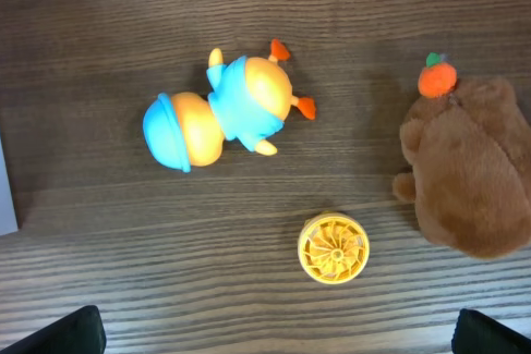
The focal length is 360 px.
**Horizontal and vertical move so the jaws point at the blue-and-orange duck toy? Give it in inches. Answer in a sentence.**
Before approaching the blue-and-orange duck toy, the arm must first move 1.0 inches left and 1.0 inches up.

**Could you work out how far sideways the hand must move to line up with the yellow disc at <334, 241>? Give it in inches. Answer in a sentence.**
Measured left/right from the fingertips, the yellow disc at <334, 241> sits 1.4 inches right.

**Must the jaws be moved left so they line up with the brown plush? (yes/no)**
no

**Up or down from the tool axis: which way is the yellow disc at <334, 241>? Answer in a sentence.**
In gripper coordinates, pointing straight at the yellow disc at <334, 241> requires the gripper to move down.

